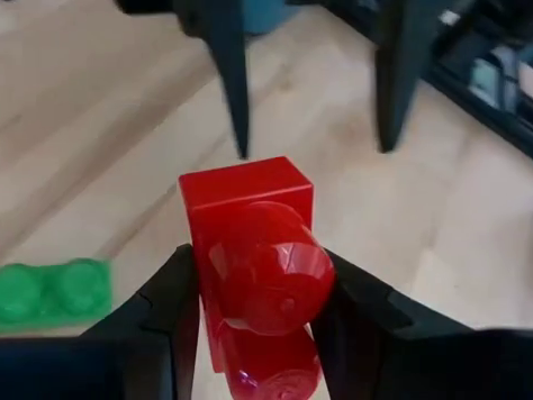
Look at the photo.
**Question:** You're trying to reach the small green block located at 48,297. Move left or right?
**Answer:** left

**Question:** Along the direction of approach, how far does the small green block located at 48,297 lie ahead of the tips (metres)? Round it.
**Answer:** 0.06 metres

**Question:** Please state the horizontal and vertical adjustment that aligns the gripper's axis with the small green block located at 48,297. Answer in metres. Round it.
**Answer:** 0.09 metres to the left and 0.05 metres down

